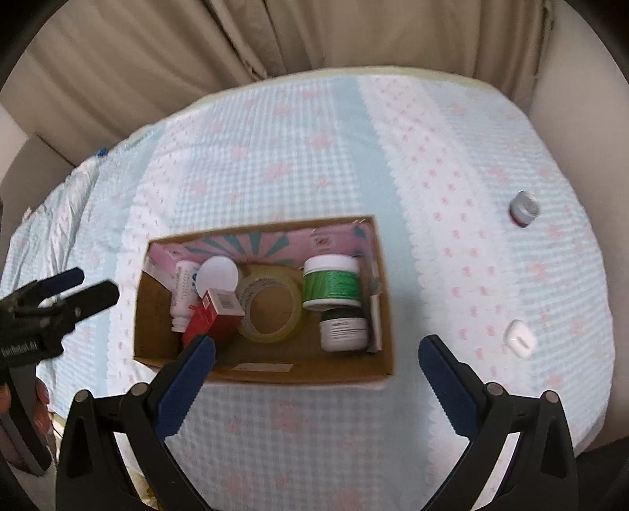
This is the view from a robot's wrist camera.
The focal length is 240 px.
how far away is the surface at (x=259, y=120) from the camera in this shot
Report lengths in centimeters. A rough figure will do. Approximately 48 cm.
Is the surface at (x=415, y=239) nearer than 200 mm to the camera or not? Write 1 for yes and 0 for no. 0
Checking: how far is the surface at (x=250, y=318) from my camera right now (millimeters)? Somewhere near 319 mm.
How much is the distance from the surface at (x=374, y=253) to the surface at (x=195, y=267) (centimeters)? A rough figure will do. Best guess: 25 cm.
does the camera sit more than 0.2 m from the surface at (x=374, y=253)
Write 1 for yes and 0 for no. 1
